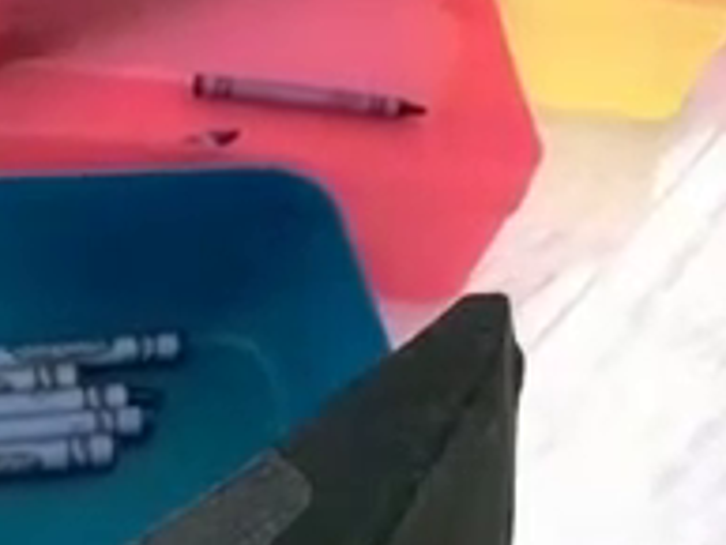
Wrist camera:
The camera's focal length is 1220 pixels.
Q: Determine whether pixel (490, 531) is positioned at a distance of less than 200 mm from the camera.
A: Yes
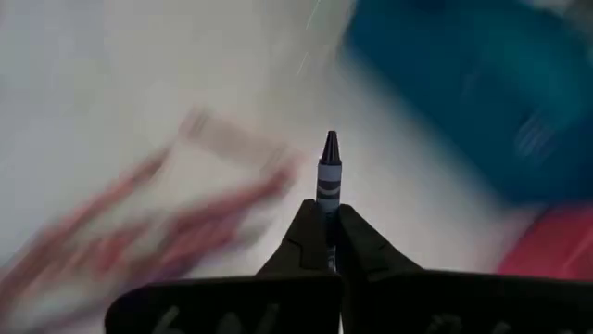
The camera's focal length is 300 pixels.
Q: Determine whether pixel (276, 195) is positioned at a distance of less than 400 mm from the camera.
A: Yes
